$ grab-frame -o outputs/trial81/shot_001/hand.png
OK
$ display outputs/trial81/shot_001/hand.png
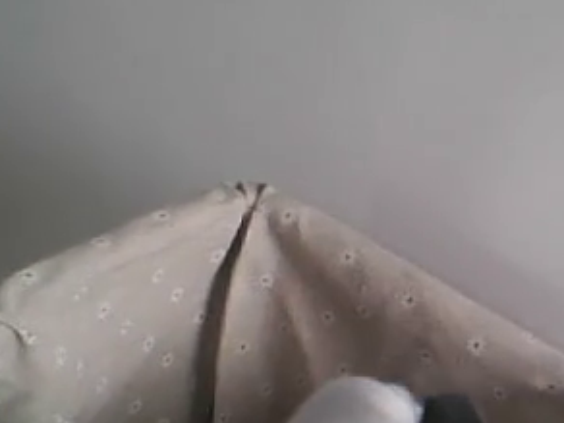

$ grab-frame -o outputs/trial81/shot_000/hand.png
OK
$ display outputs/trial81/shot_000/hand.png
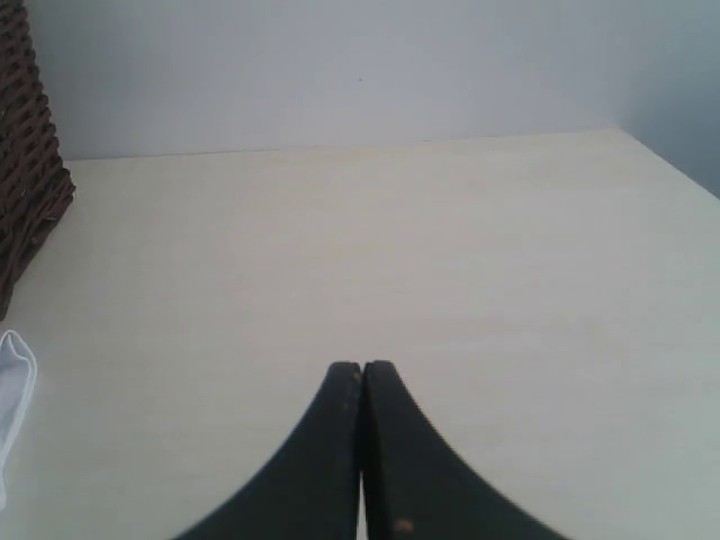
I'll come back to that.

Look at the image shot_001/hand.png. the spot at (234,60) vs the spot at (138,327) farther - the spot at (234,60)
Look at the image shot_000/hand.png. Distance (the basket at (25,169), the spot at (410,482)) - 19.2 inches
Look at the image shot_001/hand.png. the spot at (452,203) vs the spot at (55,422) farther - the spot at (452,203)
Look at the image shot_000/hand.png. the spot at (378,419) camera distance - 3.6 inches
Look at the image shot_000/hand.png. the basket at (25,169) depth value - 18.1 inches
